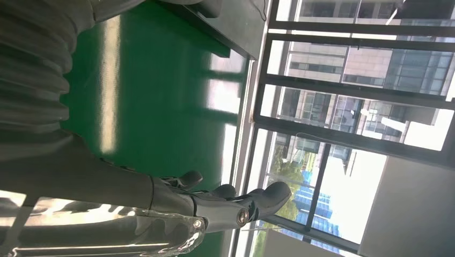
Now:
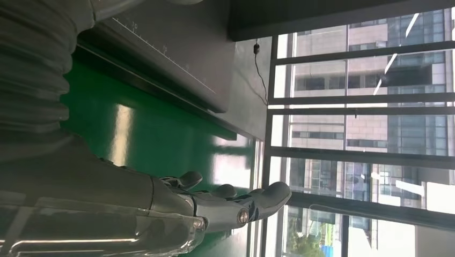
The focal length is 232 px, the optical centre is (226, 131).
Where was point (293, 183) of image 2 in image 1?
[284, 113]
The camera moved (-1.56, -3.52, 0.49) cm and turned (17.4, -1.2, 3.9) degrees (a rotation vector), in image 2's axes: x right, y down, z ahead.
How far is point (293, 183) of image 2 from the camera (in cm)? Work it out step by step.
In image 1: (284, 113)
Lens distortion: small
With the camera's turn undone = (284, 113) rotated by (-17.4, 1.2, -3.9) degrees = (292, 180)
Shift in y = 180 − 183 = -3 px, too small to triangulate
Estimated depth ≈ 281.7 cm
